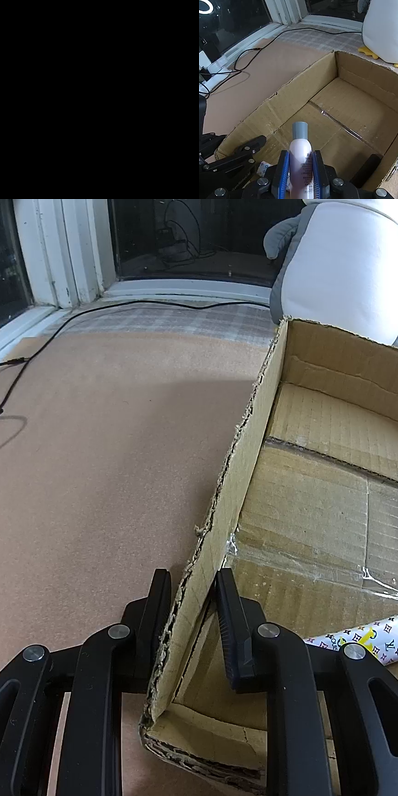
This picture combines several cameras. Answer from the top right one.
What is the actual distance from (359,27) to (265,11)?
0.37 m

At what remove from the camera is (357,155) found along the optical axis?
170 mm

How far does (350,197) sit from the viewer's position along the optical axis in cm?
5.6

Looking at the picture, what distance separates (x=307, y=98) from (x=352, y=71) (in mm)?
96

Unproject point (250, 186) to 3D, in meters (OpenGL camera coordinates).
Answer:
(-0.028, -0.049, -0.066)

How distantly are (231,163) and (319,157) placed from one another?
104 mm

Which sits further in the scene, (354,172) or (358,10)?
(358,10)

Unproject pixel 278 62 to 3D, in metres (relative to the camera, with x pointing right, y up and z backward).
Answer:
(-0.054, 0.099, -0.364)

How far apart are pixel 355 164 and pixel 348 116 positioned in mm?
77

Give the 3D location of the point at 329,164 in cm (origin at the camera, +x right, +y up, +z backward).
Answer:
(4.3, -8.7, -17.3)

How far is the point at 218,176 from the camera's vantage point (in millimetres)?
109

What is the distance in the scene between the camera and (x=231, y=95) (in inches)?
12.94

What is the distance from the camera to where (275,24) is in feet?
1.76

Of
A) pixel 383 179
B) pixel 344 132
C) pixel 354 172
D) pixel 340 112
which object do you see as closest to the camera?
pixel 383 179

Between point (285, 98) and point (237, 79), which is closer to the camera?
point (285, 98)

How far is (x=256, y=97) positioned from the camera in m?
0.30

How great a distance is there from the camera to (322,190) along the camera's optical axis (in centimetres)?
6.6

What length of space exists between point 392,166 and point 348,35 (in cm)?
39.5

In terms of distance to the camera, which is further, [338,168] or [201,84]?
[201,84]

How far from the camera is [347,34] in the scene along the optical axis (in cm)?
39.8

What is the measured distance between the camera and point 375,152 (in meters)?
0.16

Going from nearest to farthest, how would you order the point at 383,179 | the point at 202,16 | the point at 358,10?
the point at 383,179, the point at 358,10, the point at 202,16

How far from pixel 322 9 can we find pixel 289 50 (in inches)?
10.02
